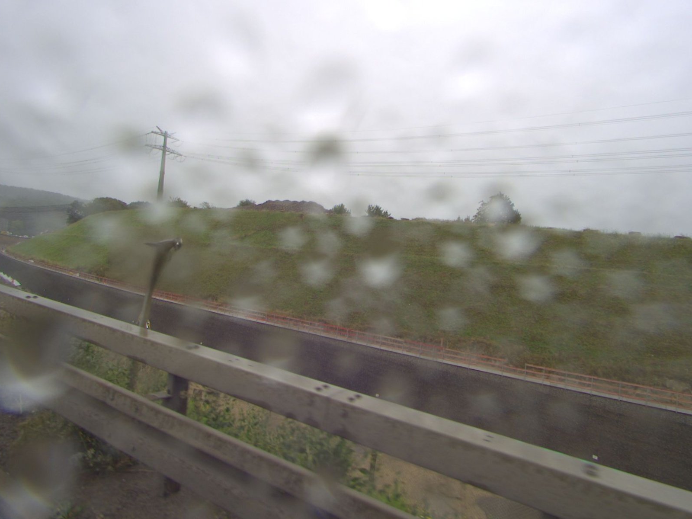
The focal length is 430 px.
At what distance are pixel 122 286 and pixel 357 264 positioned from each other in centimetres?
6169

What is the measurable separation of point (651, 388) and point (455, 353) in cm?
1621

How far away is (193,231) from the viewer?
3332 millimetres

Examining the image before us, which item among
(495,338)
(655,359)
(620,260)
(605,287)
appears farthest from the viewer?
(620,260)

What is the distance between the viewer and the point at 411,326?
159 feet

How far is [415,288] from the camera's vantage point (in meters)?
55.1

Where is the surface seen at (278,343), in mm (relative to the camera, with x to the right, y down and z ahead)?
(-8487, 10153, 53030)

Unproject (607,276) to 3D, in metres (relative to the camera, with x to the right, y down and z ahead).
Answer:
(28.81, 1.79, 47.89)

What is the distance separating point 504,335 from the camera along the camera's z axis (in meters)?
43.5

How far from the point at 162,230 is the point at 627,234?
2587 inches

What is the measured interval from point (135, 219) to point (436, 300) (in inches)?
1983

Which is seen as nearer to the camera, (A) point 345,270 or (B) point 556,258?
(B) point 556,258

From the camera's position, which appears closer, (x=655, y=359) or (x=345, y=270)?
(x=655, y=359)

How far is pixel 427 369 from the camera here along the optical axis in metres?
42.0

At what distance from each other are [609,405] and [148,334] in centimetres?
3676

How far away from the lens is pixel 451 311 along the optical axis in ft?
160

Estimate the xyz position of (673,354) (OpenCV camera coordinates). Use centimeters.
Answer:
(2805, 786, 3714)

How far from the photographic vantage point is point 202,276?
330 cm

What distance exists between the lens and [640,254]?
172 feet

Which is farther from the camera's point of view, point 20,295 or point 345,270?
point 345,270

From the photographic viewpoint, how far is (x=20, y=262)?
8.62 feet

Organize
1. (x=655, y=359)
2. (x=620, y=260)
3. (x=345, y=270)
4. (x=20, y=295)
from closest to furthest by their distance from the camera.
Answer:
(x=20, y=295) → (x=655, y=359) → (x=620, y=260) → (x=345, y=270)

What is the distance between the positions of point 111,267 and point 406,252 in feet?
213
